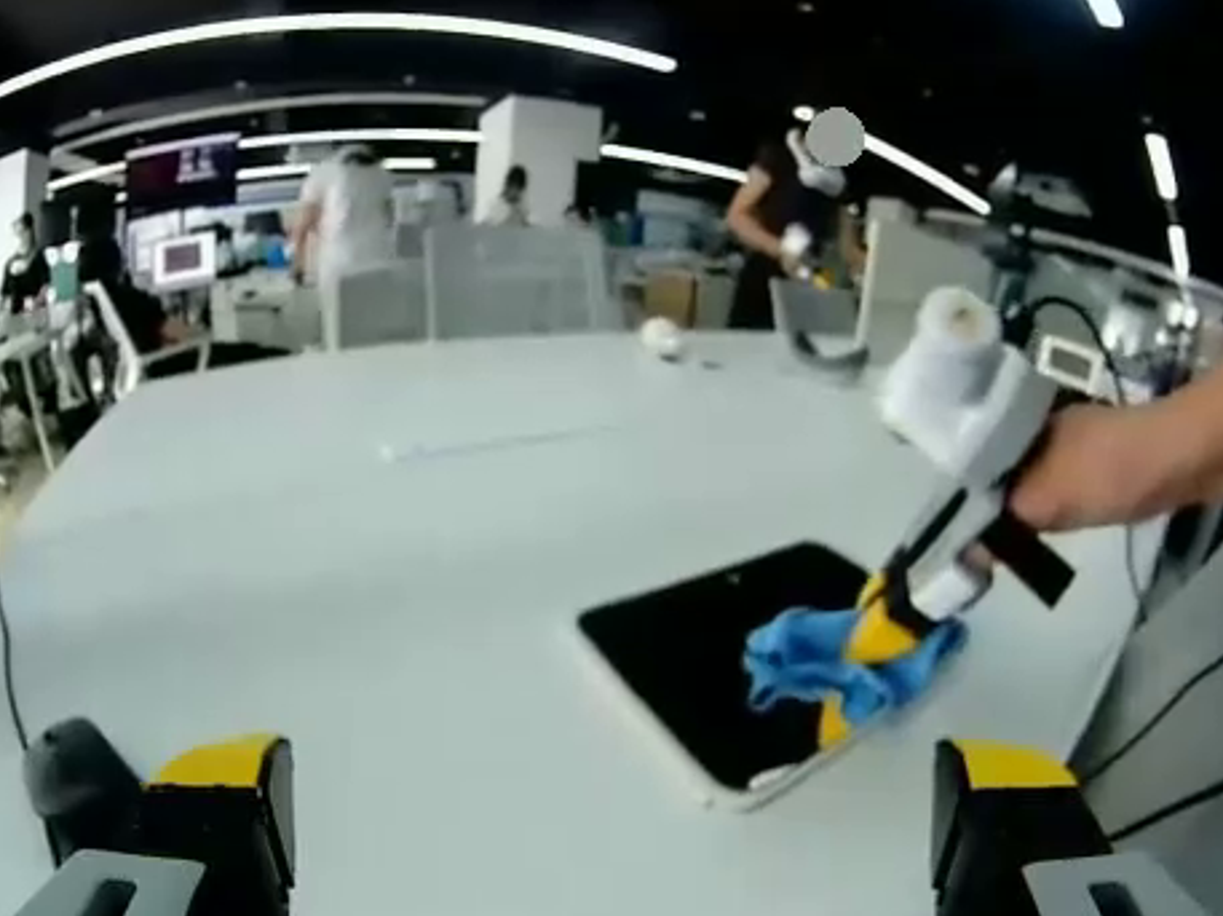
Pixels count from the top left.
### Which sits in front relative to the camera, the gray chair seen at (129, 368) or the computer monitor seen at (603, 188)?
The gray chair

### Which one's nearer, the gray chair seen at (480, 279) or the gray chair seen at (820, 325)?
The gray chair seen at (480, 279)

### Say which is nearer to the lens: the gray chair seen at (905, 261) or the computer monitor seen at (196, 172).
The gray chair

